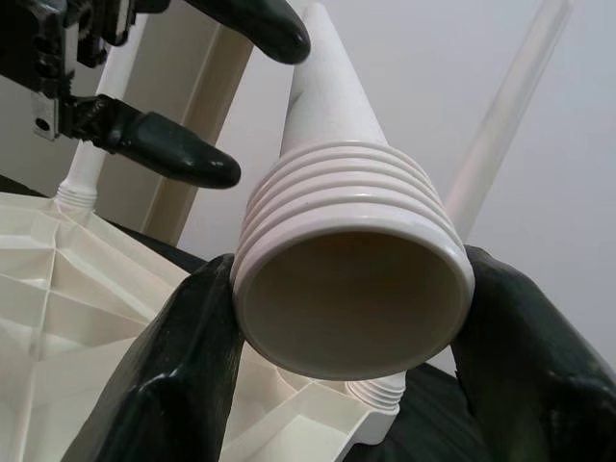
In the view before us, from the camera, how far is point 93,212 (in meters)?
0.525

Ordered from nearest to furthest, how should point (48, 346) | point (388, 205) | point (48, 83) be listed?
point (388, 205), point (48, 83), point (48, 346)

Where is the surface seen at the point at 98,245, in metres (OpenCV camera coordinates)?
(-0.263, 0.023, 0.468)

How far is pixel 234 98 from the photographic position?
2.089ft

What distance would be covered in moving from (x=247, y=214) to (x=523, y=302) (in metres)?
0.055

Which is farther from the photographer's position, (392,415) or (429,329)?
(392,415)

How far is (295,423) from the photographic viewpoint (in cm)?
31.1

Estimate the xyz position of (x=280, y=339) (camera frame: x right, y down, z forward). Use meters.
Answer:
(-0.007, 0.024, 0.083)

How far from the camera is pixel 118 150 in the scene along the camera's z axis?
6.35 inches

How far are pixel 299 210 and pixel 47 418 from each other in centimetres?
23.1

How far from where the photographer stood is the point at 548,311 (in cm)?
6.3

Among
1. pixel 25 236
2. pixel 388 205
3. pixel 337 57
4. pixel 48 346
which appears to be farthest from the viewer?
pixel 25 236

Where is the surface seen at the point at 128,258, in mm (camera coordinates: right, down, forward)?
(-222, 38, 460)

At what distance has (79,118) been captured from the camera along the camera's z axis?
154 millimetres

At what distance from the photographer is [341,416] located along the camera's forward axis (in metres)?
0.325

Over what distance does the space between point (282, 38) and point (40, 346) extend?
267mm

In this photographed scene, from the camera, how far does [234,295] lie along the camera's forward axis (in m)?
0.073

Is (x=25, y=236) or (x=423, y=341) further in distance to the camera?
(x=25, y=236)

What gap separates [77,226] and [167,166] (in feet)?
1.349

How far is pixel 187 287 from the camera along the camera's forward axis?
7.1 centimetres

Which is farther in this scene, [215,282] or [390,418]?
[390,418]
